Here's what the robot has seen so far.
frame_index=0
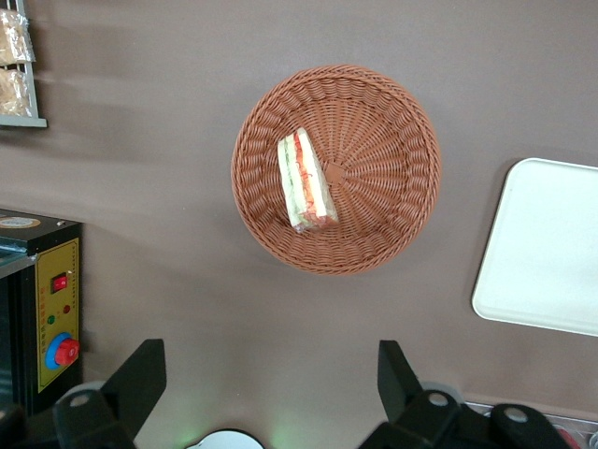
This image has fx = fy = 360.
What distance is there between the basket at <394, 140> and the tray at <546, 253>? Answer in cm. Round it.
31

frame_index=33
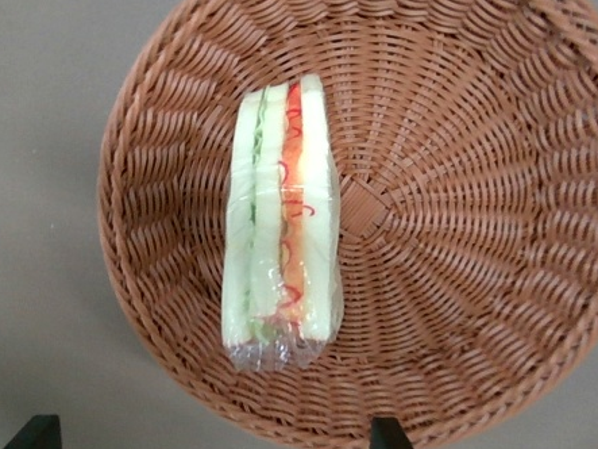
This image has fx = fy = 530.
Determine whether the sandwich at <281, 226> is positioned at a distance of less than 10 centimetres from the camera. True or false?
false

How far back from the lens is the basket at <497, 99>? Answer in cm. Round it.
31

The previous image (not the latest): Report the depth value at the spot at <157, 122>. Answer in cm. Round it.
56

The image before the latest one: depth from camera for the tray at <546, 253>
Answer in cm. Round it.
57

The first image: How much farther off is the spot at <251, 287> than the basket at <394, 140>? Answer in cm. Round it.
8

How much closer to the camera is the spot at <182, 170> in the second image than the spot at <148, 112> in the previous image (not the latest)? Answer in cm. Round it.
23

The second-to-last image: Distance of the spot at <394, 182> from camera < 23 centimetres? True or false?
false

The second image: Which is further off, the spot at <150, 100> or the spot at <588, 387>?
spot at <588, 387>

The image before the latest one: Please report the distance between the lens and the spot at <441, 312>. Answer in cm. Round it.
61

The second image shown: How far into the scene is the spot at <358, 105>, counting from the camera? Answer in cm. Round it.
31

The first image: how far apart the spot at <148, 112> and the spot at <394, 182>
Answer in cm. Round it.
39

